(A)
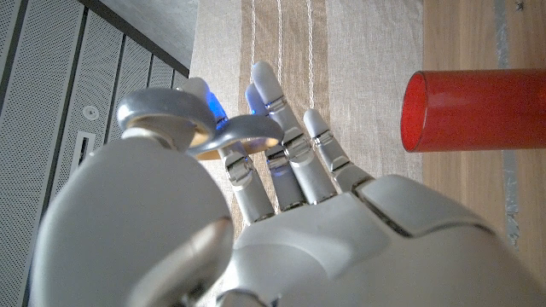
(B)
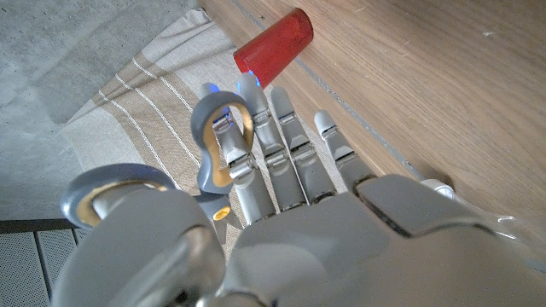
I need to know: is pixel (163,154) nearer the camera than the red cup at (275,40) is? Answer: No.
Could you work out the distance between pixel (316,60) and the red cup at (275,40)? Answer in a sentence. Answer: Pixel (316,60) and the red cup at (275,40) sit about 10.4 cm from each other.
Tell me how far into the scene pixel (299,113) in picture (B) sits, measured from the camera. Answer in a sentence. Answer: The depth of pixel (299,113) in picture (B) is 69.7 cm.
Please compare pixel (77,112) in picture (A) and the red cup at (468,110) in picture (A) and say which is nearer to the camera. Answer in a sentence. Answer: Of the two, pixel (77,112) in picture (A) and the red cup at (468,110) in picture (A), the one nearest the camera is the red cup at (468,110) in picture (A).
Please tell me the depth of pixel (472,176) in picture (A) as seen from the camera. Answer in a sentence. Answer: The picture puts pixel (472,176) in picture (A) at a depth of 30.6 cm.
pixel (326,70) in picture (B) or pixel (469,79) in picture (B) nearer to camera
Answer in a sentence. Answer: Between pixel (326,70) in picture (B) and pixel (469,79) in picture (B), the one more in the foreground is pixel (469,79) in picture (B).
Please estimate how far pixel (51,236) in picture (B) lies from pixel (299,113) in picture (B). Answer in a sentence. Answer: Pixel (51,236) in picture (B) and pixel (299,113) in picture (B) sit about 168.7 cm from each other.
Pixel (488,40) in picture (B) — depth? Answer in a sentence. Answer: Pixel (488,40) in picture (B) is at a depth of 15.5 cm.
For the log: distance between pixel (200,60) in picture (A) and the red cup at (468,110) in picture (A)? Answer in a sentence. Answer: Taking depth into account, pixel (200,60) in picture (A) and the red cup at (468,110) in picture (A) are 86.0 cm apart.
